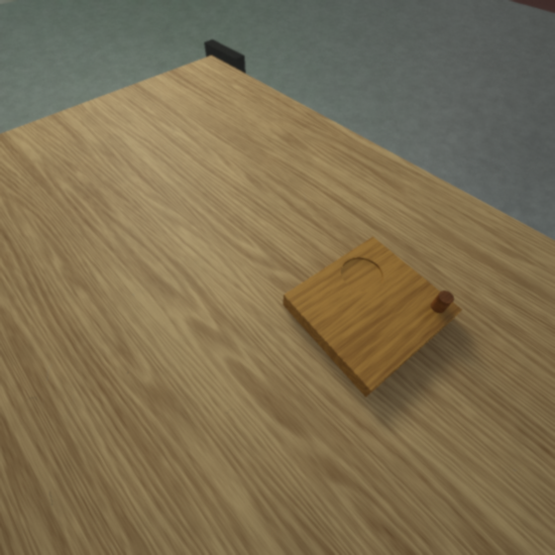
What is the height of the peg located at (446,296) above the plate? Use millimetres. 22
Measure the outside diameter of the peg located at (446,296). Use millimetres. 16
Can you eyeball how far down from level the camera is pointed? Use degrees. 55
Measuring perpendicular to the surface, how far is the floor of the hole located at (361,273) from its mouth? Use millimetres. 4
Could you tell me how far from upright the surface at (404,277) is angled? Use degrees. 90
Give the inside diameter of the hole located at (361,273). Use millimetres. 49
